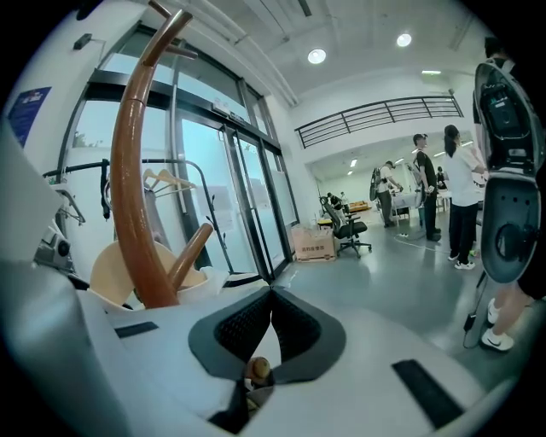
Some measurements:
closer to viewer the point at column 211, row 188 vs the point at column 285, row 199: The point at column 211, row 188.
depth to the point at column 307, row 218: 313 centimetres.
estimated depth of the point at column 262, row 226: 191 centimetres.
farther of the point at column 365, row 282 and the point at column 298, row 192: The point at column 298, row 192.
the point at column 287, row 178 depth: 315 centimetres.
